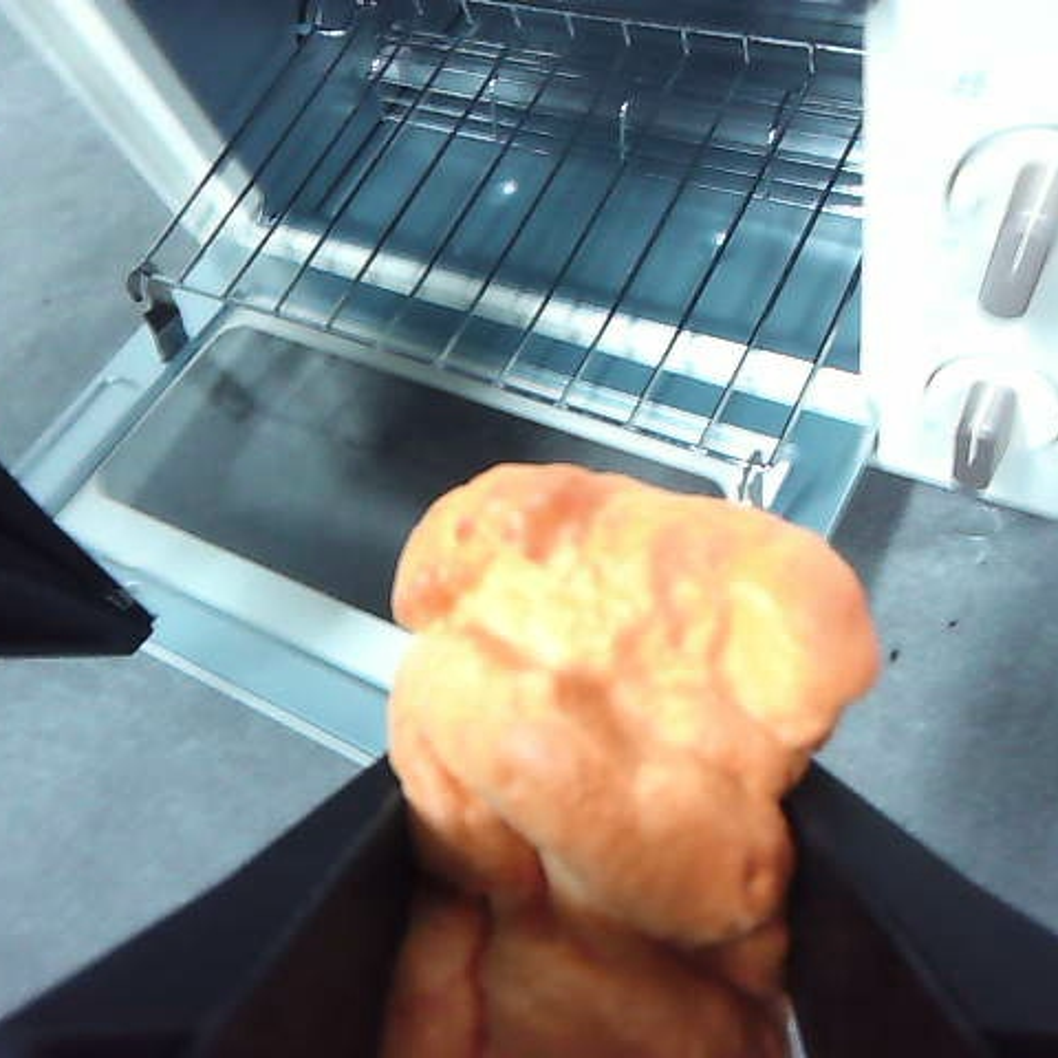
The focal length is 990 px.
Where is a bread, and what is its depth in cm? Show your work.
Location: (616, 640)
Edge pixels: (390, 758), (806, 767)
Span in the image = sqrt((806 - 390)^2 + (767 - 758)^2) = 416 px
Real span ≈ 4.0 cm
Distance = focal length * real span / span in the image = 990 * 4.0 / 416 = 9.5 cm
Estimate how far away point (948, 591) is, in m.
0.330
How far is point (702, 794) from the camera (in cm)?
8.8
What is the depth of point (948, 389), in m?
0.272
